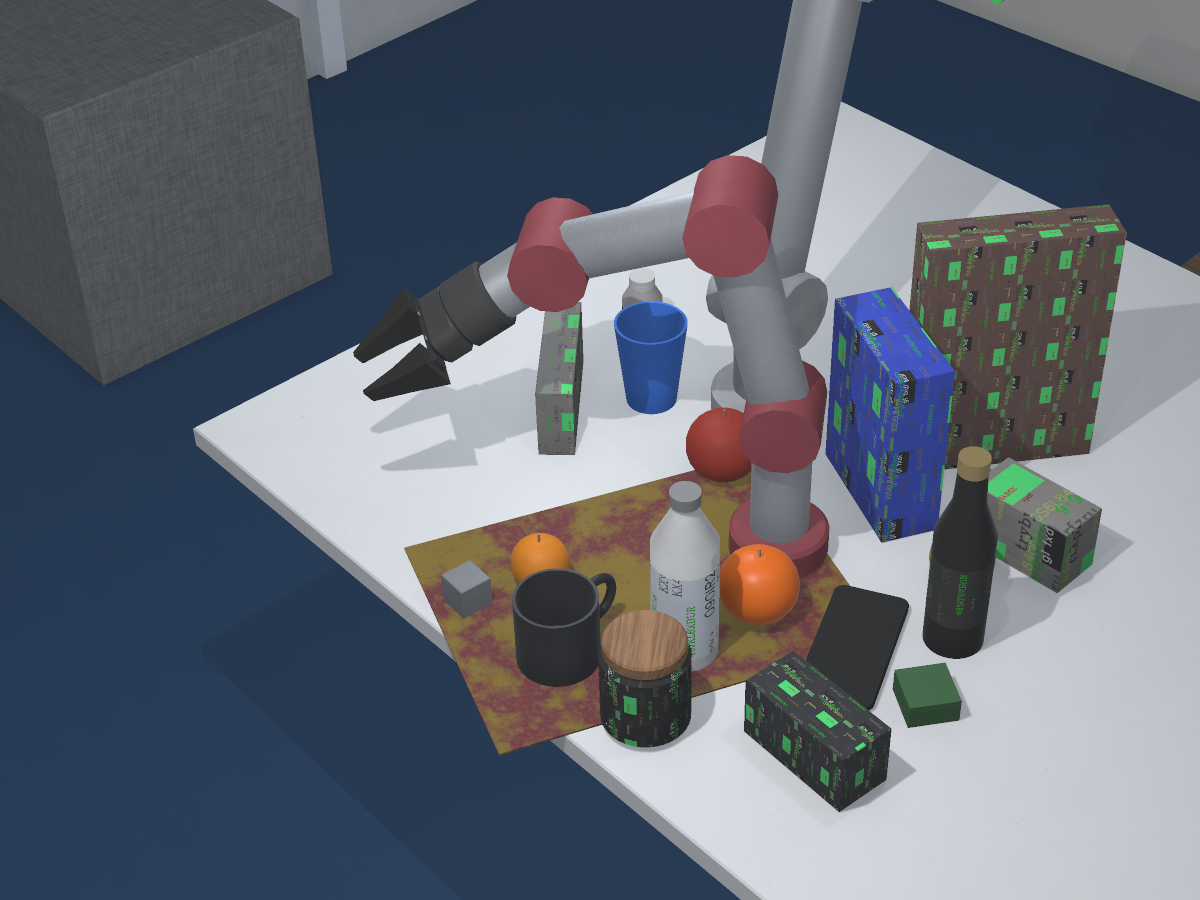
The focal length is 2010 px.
(1) What's the z-distance of the box at <888, 413> from the camera, in feet?
Solution: 6.5
(2) Compare the depth of the spot at <295, 287> and the bottle at <688, 571>; which is closer to the camera?
Solution: bottle at <688, 571>
(3) What distance separates the spot at <607, 198> from the camera, in feet?
Solution: 14.1
(4) Has the spot at <427, 195> got more than 20 ft of space between it and the camera?
Solution: Nope.
(5) What distance separates the spot at <756, 722> from the camera, in feet?
Solution: 6.1
(6) How much distance separates the camera from the spot at <67, 894>, in feet?
Solution: 9.5
